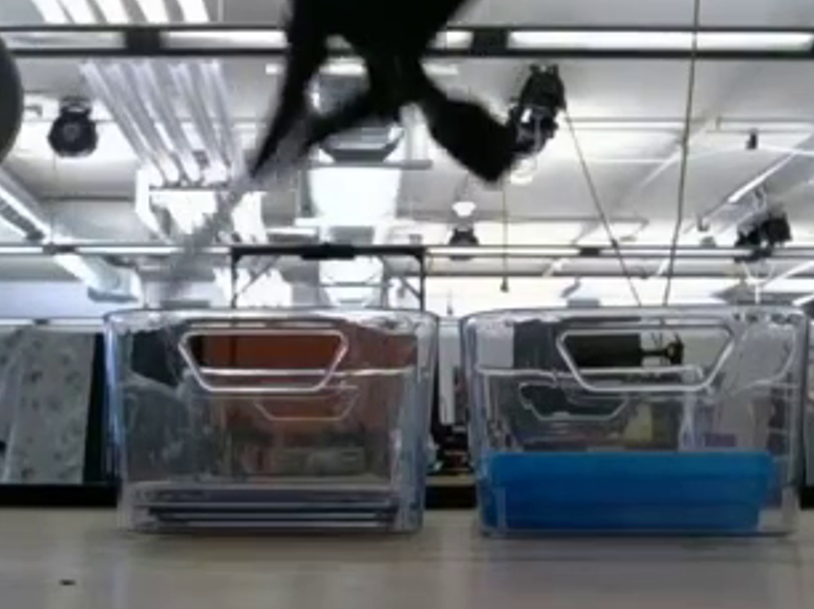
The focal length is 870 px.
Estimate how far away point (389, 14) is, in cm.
39.0
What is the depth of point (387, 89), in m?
0.41
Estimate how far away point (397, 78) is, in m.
0.42
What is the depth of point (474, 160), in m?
0.42
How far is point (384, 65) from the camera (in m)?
0.42
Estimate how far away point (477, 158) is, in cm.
41.6
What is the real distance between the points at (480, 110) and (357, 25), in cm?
6.9
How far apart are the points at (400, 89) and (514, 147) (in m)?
0.06
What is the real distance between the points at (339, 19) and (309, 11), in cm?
1.4
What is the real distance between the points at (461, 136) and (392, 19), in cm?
6.2
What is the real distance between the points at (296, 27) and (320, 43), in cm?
1.3
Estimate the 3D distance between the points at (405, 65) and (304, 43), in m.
0.05
